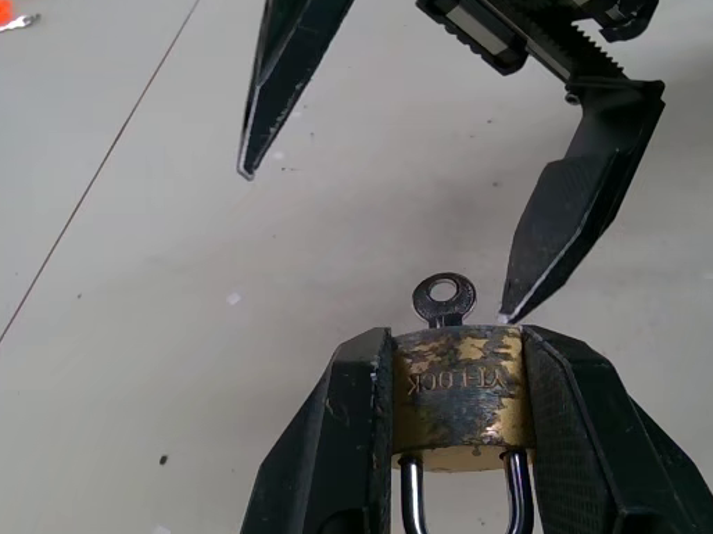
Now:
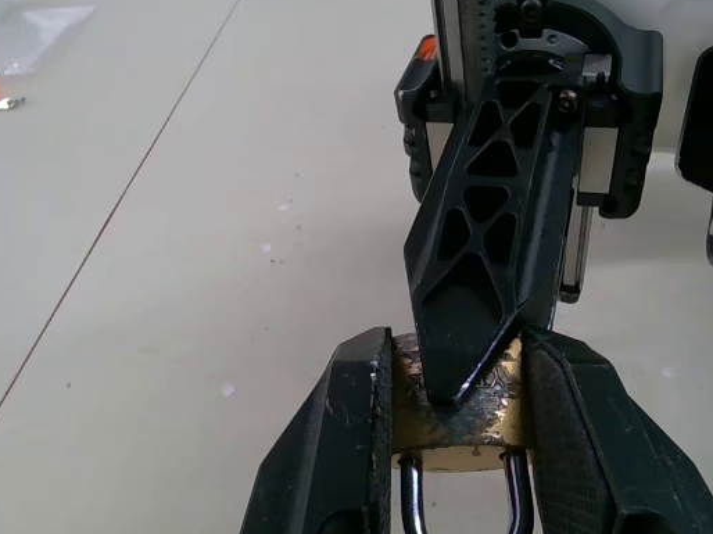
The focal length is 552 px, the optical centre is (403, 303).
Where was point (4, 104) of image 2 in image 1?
[20, 22]
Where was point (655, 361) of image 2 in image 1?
[696, 284]
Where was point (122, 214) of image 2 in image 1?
[130, 133]
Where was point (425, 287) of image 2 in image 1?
moved
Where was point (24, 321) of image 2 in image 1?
[32, 243]
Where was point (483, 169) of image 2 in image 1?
moved
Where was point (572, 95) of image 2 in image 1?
moved
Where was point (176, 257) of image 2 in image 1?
[182, 176]
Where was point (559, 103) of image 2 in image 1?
moved
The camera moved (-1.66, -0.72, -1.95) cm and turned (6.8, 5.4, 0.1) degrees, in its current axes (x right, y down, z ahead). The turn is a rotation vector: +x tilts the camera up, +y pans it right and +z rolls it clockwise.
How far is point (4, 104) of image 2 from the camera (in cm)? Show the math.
Same point in image 1: (20, 22)
Lens distortion: small
With the camera's turn undone = (20, 22) rotated by (-6.8, -5.4, -0.1) degrees = (-39, 84)
Shift in x = -39 - 4 = -43 px
Pixels from centre = -39 - 403 = -442 px
Depth = (focal length * move right - pixels from centre * move ahead) / shift = (552 * (-1.66) - (-442) * (-1.95)) / (-43) = (-916.32 - 861.9) / (-43) = -1778.22 / (-43) = 41.4 cm
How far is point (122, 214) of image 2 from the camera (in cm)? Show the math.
Same point in image 1: (130, 133)
Lens distortion: small
With the camera's turn undone = (130, 133) rotated by (-6.8, -5.4, -0.1) degrees = (71, 196)
Shift in x = 71 - 122 = -51 px
Pixels from centre = 71 - 403 = -332 px
Depth = (focal length * move right - pixels from centre * move ahead) / shift = (552 * (-1.66) - (-332) * (-1.95)) / (-51) = (-916.32 - 647.4) / (-51) = -1563.72 / (-51) = 30.7 cm
